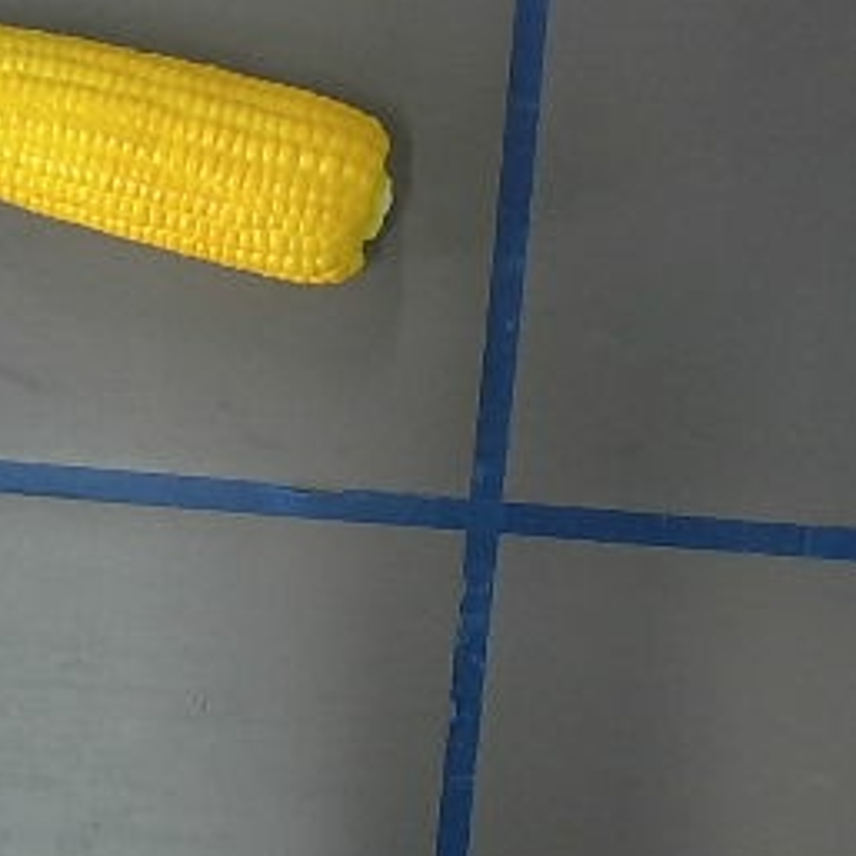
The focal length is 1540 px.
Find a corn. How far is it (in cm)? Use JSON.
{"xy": [74, 144], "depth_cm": 40.5}
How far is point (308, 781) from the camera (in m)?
0.465
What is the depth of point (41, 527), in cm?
45.7
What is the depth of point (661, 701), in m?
0.465
